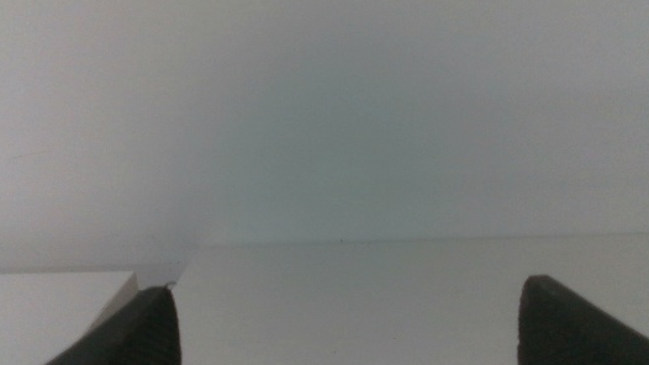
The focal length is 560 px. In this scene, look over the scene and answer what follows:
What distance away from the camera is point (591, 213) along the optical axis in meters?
0.629

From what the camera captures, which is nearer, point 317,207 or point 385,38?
point 385,38

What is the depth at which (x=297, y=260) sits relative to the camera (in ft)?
2.069

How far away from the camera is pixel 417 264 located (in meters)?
0.600

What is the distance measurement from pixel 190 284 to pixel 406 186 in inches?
10.20

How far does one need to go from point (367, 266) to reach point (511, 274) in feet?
0.491

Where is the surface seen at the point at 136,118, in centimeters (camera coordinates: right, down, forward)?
(-20.8, -7.0, 62.3)

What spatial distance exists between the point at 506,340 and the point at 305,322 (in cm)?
17.6

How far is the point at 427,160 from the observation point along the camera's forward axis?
0.618 metres

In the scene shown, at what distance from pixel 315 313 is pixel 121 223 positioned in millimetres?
283

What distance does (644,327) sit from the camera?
0.467m

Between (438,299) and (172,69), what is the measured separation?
364mm

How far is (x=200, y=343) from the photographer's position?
49.3 centimetres

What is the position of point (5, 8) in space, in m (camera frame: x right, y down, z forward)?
(-0.331, -0.181, 0.588)

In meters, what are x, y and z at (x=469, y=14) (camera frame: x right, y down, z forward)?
(0.146, -0.170, 0.562)

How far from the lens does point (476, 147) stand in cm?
60.9

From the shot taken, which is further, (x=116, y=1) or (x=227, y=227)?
(x=227, y=227)

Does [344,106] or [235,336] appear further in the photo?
[344,106]

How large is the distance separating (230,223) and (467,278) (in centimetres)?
27.8

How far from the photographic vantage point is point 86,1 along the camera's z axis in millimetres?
582

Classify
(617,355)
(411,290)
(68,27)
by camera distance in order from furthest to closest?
1. (68,27)
2. (411,290)
3. (617,355)

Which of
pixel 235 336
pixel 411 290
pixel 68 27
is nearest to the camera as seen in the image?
pixel 235 336

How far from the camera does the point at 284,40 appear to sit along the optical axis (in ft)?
1.911
